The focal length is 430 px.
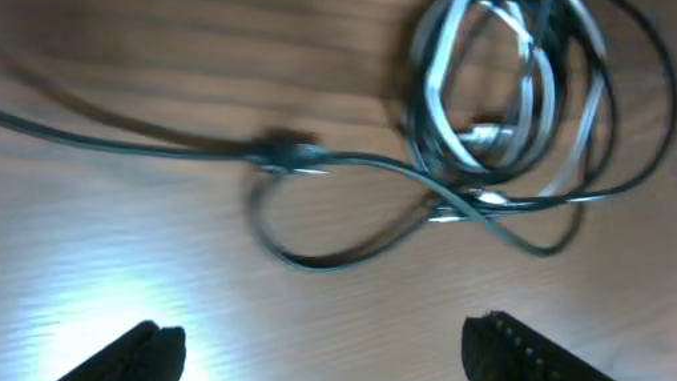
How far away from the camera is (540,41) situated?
0.819 feet

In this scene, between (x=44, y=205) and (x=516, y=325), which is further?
(x=44, y=205)

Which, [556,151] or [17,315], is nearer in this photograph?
[17,315]

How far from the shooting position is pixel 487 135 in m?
0.255

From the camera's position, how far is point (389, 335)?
0.824ft

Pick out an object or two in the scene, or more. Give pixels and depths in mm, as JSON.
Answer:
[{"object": "coil", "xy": [515, 92], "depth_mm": 264}, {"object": "black plug", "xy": [287, 156], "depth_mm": 197}]

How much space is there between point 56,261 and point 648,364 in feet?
1.641

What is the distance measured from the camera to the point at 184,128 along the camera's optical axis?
0.174 metres

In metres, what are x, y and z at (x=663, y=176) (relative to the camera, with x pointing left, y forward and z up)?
(-0.269, 0.368, 0.012)

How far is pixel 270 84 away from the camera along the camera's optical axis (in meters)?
0.188

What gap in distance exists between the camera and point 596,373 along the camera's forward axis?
0.225ft

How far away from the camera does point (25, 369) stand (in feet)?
0.531

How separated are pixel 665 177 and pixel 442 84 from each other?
26.1 centimetres

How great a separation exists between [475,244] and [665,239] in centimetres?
23.5

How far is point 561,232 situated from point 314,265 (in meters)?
0.197

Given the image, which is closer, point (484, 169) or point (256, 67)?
point (256, 67)

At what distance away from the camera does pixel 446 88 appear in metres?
0.237

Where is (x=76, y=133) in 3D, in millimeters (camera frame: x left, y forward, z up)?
(97, 155, 21)
